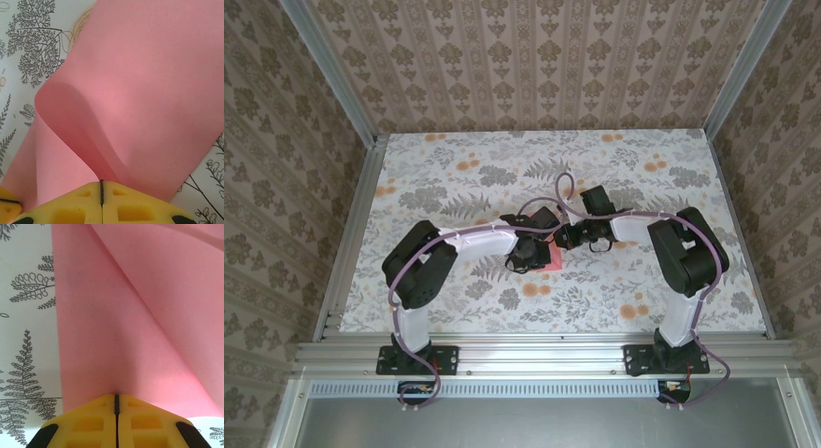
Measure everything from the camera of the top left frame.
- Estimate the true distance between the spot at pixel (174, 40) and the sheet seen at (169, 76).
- About 0.7 inches.
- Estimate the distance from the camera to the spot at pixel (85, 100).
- 4.7 inches from the camera.
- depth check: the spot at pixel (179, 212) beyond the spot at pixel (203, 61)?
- No
